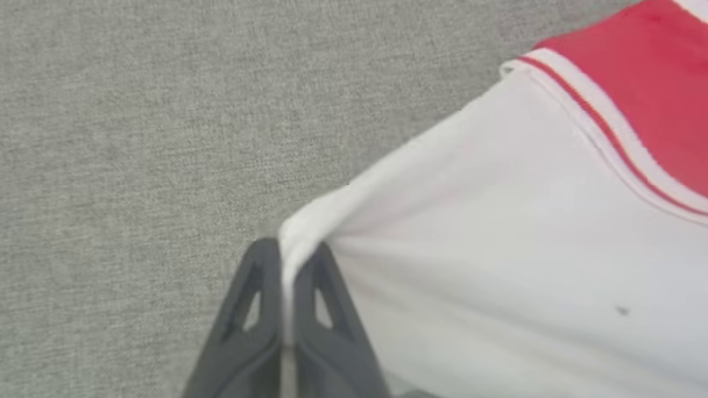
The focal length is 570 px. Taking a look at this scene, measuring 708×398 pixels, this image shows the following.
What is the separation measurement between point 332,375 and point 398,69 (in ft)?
0.488

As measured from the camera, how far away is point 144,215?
176 mm

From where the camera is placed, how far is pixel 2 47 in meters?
0.207

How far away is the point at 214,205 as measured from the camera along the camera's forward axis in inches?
7.03

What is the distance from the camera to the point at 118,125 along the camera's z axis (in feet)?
0.627

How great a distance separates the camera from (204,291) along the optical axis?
16.6cm

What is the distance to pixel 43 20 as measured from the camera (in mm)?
213

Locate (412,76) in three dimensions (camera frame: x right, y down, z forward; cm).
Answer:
(2.0, -4.3, 20.2)

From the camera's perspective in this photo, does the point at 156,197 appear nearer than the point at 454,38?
Yes

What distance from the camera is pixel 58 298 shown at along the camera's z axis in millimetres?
164

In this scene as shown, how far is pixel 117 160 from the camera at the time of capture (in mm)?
185

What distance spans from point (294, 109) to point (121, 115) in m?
0.060

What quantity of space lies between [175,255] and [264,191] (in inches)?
1.35

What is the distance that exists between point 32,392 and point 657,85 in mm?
217

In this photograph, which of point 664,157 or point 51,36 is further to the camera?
point 51,36

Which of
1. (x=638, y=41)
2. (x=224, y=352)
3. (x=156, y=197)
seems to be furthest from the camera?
(x=638, y=41)

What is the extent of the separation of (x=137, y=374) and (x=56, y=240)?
0.052 meters

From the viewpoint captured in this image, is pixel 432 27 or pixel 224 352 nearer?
pixel 224 352

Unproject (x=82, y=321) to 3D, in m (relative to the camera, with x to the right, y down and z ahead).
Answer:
(-0.080, 0.036, 0.162)

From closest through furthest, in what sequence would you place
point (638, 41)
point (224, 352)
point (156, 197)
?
1. point (224, 352)
2. point (156, 197)
3. point (638, 41)

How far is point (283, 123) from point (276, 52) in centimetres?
3.1

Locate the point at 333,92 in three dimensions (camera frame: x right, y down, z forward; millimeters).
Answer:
(-7, -37, 199)

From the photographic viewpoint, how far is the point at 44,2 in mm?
219
